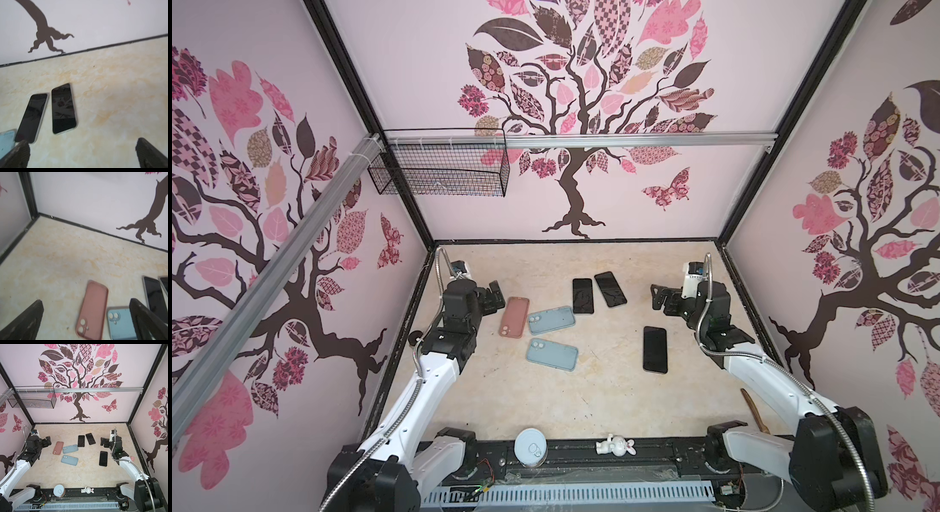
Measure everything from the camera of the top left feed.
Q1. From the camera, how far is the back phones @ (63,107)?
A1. It's roughly 331 mm from the lens.

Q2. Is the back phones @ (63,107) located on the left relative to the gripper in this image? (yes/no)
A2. Yes

